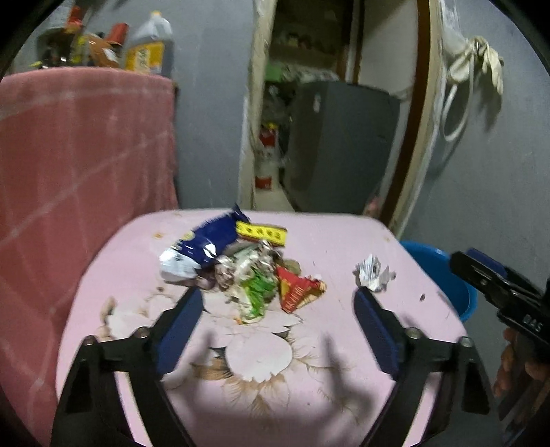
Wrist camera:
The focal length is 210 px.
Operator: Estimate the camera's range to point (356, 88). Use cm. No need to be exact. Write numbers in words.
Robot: eighty-three centimetres
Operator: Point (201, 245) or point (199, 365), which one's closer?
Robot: point (199, 365)
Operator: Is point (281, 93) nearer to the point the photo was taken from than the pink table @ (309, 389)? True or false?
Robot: false
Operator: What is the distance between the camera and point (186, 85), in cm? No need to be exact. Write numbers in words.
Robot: forty-six centimetres
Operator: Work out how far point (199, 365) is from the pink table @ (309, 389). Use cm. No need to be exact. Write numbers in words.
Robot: eight centimetres
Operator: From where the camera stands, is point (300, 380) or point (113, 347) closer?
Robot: point (113, 347)
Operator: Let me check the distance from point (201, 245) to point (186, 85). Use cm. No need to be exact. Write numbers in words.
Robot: fifty-four centimetres
